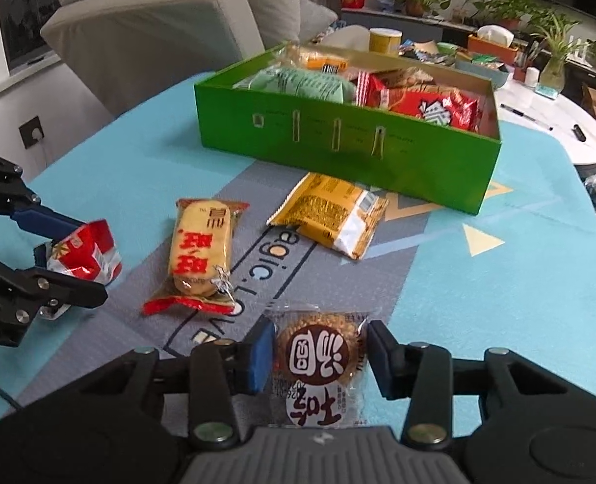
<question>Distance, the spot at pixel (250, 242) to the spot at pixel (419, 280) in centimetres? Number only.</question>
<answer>11.8</answer>
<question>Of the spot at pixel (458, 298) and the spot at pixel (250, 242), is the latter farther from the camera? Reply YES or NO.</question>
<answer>YES</answer>
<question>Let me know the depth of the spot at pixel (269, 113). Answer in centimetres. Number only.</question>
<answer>30.4</answer>
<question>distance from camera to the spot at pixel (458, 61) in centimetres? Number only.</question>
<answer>84.8</answer>
